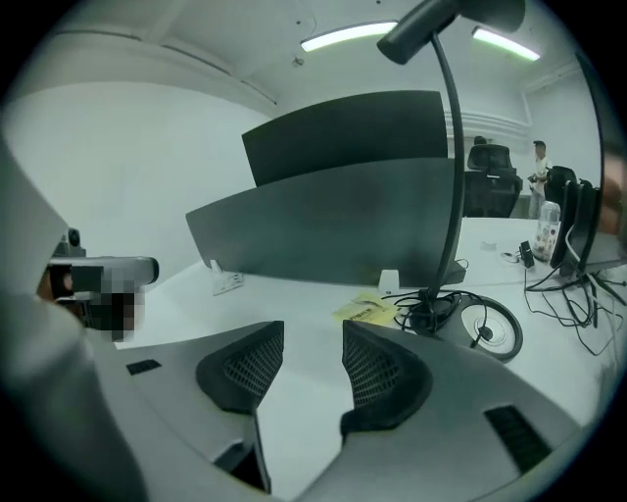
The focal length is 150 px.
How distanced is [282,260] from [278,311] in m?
0.13

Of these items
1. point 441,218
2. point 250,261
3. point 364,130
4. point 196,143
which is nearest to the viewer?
point 441,218

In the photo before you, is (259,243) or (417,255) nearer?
(417,255)

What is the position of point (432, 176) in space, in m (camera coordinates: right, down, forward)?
(0.187, -0.111, 0.178)

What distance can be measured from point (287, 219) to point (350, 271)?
0.576 ft

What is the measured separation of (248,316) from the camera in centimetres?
29.6

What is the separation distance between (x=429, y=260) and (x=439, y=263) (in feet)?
0.07

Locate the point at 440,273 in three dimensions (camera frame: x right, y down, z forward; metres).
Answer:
(0.173, 0.032, 0.161)

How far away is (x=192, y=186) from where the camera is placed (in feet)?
3.87

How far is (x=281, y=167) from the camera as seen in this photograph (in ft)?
1.41

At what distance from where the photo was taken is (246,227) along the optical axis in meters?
0.37

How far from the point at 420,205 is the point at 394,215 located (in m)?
0.05

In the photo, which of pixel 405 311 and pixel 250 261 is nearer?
pixel 405 311

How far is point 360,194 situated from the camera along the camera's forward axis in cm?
23.6

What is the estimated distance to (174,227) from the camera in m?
1.04

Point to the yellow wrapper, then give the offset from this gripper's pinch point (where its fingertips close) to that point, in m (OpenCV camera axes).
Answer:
[364,310], offset (0.105, 0.060, 0.144)

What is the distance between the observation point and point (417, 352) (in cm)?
4.5

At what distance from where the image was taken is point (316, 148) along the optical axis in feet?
1.21
